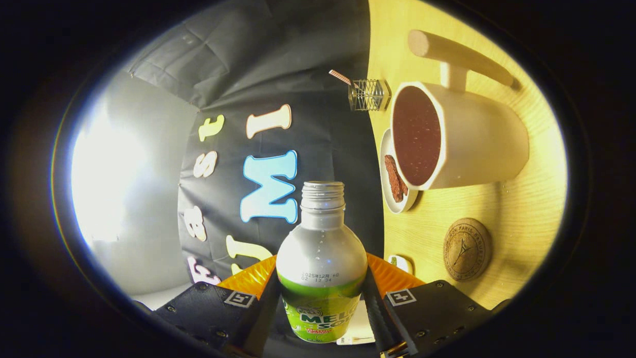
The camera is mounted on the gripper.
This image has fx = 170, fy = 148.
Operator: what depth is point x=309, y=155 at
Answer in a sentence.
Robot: Seen from the camera, point x=309, y=155 lies at a depth of 0.682 m.
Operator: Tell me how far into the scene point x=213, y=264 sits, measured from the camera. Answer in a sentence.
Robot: Along the camera's viewing axis, point x=213, y=264 is 0.693 m out.
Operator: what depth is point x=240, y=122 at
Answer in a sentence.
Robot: The distance between the camera and point x=240, y=122 comes out to 0.842 m.
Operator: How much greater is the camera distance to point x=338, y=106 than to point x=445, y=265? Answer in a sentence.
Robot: Measured from the camera, point x=338, y=106 sits behind point x=445, y=265 by 0.564 m.
